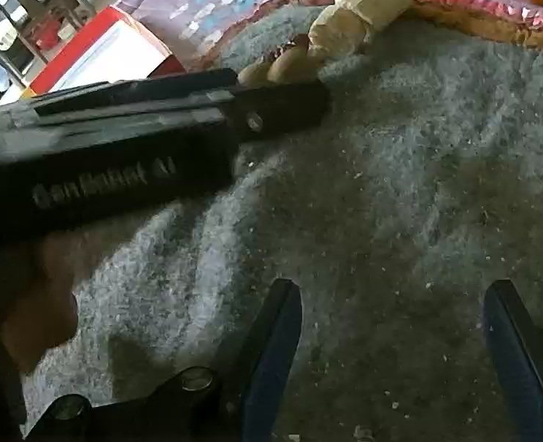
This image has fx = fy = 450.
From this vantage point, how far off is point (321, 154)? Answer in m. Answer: 0.182 m.
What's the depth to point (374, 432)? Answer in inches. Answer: 4.7 in.
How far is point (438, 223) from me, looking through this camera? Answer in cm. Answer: 14.1 cm.
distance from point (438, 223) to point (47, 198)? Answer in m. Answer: 0.116 m.
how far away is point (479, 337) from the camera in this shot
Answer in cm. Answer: 11.7 cm.
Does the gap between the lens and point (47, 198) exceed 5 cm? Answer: Yes.
